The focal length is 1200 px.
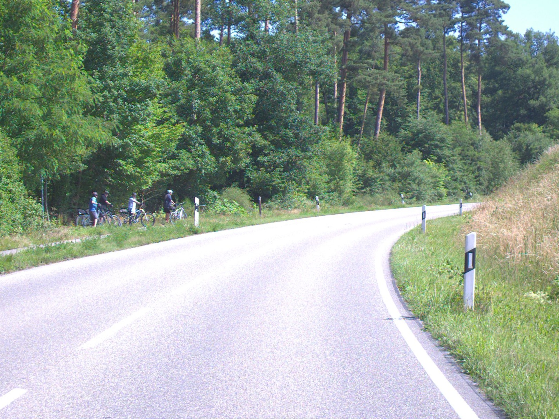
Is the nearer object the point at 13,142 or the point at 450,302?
the point at 450,302

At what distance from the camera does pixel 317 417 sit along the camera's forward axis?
799cm

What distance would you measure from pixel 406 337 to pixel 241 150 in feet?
187

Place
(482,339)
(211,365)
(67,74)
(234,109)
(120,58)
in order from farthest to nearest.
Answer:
(234,109) → (120,58) → (67,74) → (482,339) → (211,365)

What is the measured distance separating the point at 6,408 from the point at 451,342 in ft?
16.6

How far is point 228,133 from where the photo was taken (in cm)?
6850

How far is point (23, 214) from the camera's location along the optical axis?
36327 mm

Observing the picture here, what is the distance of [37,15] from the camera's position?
138ft

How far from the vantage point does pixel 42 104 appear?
3966 cm

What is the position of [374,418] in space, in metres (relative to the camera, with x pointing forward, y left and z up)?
(7.99, -0.63, -1.38)

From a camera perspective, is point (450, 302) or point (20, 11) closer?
point (450, 302)

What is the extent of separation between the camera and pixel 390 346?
1173 centimetres

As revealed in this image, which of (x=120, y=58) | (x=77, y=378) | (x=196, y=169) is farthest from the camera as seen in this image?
(x=196, y=169)

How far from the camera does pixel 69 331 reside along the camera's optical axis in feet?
40.5

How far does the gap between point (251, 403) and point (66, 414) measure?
1.33 metres

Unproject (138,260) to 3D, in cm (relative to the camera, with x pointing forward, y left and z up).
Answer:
(2383, 282, -101)

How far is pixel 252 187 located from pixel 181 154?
10063 millimetres

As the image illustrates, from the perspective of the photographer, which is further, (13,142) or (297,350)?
(13,142)

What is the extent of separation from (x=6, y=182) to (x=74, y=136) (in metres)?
5.51

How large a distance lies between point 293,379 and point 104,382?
150 centimetres

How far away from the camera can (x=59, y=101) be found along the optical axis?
41594mm

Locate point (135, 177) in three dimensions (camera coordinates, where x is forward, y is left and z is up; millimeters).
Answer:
(59365, 7161, 1556)

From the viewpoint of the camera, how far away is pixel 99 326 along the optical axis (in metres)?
12.8
